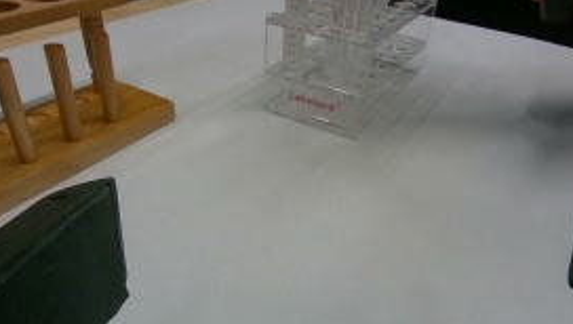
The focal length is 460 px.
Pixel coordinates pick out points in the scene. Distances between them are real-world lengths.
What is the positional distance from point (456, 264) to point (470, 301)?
0.025 m

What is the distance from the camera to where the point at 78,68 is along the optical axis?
15.91 inches

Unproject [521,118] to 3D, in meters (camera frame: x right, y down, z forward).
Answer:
(0.195, -0.036, 0.374)

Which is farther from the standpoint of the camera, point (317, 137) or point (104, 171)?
point (317, 137)

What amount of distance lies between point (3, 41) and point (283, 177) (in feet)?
1.295

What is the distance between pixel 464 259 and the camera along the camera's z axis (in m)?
0.232

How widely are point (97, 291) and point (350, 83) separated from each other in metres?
0.259

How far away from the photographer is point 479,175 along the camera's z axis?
299 mm

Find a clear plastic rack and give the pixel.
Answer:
[342, 64]

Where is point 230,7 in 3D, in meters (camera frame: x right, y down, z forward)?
(-0.069, -0.194, 0.585)

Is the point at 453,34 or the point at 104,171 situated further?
the point at 453,34

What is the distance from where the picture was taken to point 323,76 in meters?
0.324

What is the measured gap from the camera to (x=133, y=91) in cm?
34.1

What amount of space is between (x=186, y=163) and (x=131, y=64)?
172mm

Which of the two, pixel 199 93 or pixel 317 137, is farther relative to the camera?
pixel 199 93

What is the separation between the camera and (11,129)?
245mm

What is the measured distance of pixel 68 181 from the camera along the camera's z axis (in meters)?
0.269

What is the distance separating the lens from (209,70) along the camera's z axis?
0.419 m
